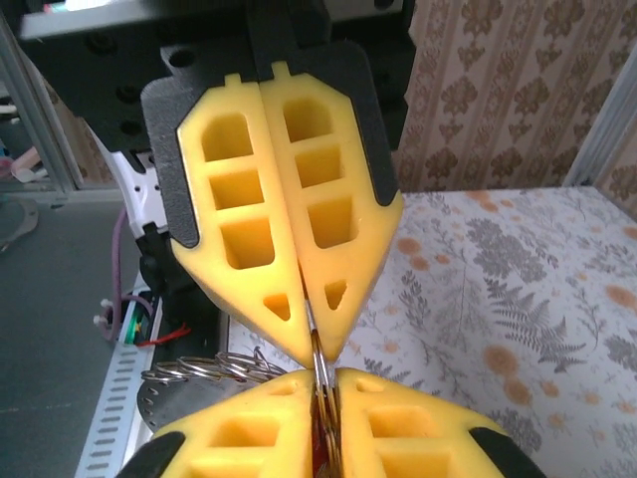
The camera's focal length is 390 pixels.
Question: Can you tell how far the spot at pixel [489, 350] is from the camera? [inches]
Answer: 18.6 inches.

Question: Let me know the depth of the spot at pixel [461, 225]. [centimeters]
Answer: 66.0 centimeters.

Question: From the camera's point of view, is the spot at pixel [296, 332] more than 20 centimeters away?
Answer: No.

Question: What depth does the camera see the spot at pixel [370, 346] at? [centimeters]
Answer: 46.9 centimeters.

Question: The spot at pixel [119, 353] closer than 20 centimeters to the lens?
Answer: No.

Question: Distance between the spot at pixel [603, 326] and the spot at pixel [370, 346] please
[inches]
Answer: 12.4 inches.

